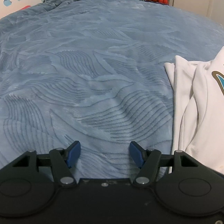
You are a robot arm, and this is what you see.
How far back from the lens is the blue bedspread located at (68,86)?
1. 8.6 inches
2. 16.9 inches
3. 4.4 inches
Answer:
1.
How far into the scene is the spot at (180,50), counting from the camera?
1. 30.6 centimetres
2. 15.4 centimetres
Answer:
1.
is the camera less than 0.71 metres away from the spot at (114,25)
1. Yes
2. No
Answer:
1.
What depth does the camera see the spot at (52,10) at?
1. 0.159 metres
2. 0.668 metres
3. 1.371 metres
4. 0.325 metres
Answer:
2.
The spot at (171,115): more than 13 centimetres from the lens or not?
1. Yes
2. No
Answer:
1.
